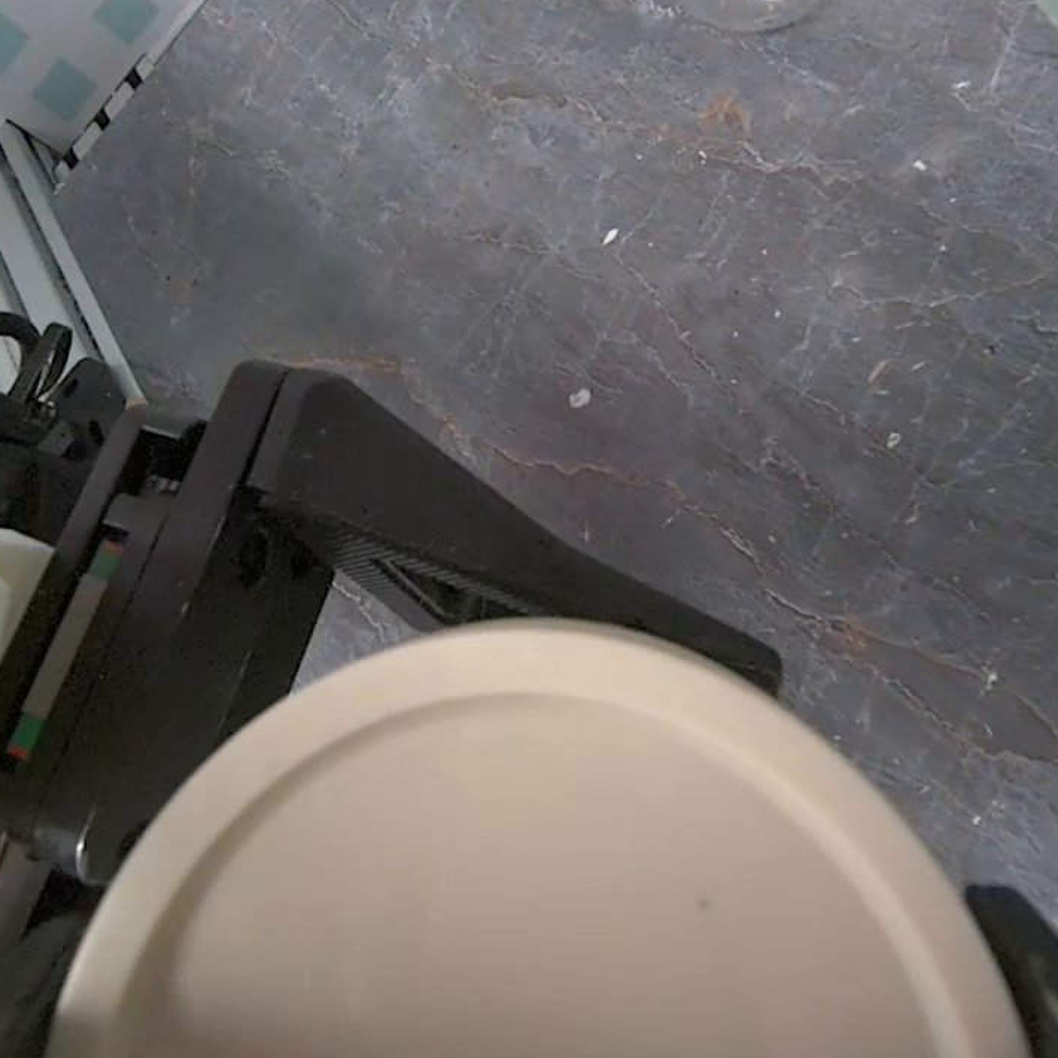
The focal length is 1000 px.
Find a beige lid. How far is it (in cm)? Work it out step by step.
Location: (543, 1037)
Edges: (66, 987), (1003, 987)
Size in pixels = 1003 - 66 = 937 px
Real size ≈ 7.2 cm
Depth = focal length × real size / size in pixels = 1000 × 7.2 / 937 = 7.7 cm
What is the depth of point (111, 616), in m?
0.140
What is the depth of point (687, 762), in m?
0.080
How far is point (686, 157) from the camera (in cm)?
36.9
